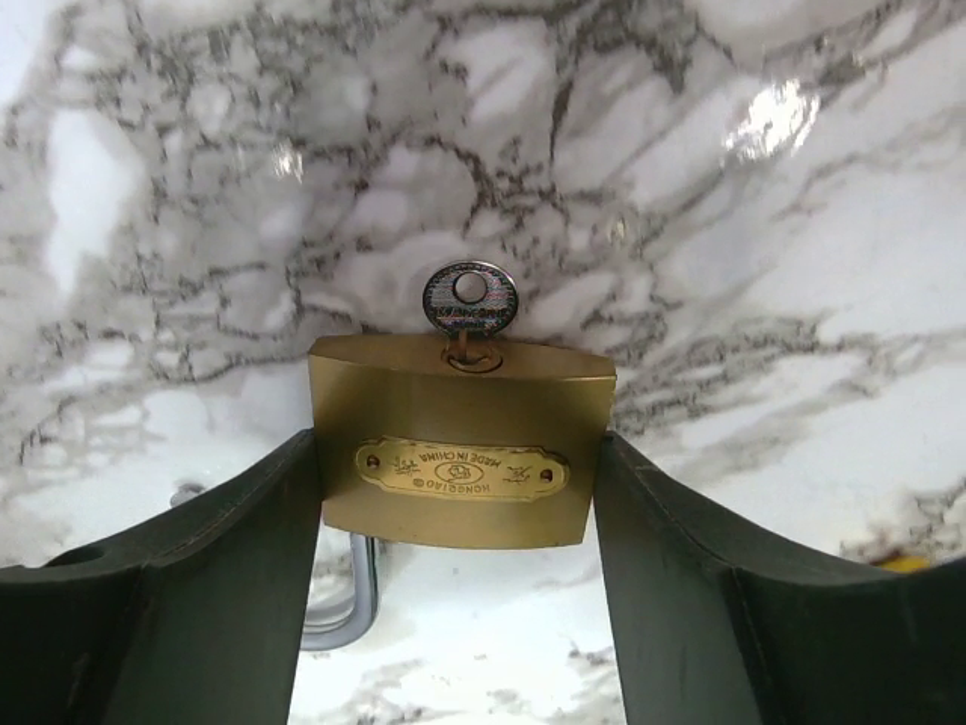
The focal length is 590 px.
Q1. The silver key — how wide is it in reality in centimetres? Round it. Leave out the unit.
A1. 2

